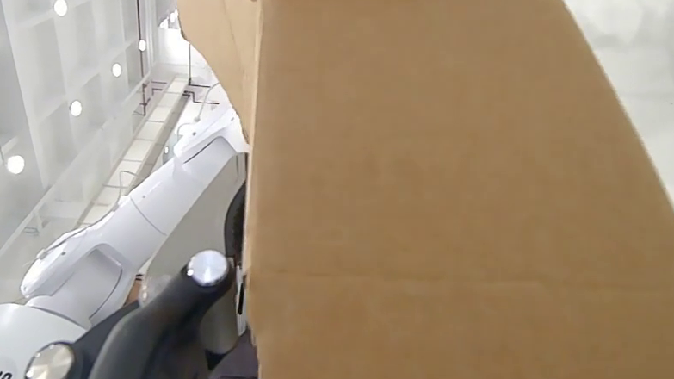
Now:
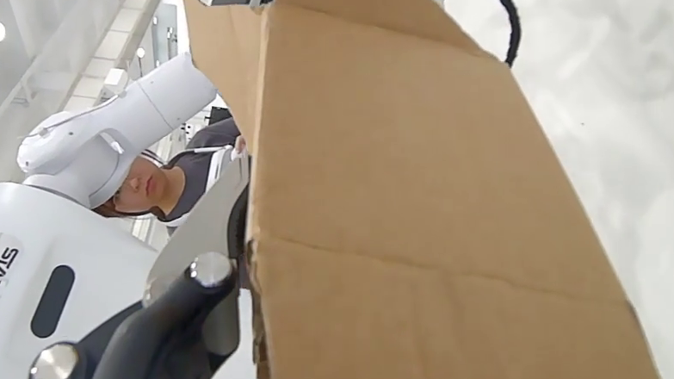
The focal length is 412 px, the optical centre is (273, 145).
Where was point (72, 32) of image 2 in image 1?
[87, 163]
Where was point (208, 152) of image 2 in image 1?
hidden
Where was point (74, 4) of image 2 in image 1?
[91, 138]
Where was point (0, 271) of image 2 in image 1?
out of view
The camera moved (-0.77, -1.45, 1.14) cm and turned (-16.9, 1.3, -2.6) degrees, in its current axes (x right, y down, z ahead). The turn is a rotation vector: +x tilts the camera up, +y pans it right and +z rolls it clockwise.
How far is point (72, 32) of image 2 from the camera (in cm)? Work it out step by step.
In image 1: (87, 163)
Lens distortion: small
Corrected for the turn = (87, 163) rotated by (16.9, -1.3, 2.6) degrees = (71, 30)
Shift in y = 30 − 32 = -2 px, too small to triangulate
Estimated depth ≈ 598.3 cm
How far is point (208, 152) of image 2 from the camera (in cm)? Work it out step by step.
In image 1: hidden, so can't triangulate
Estimated depth ≈ 100.7 cm
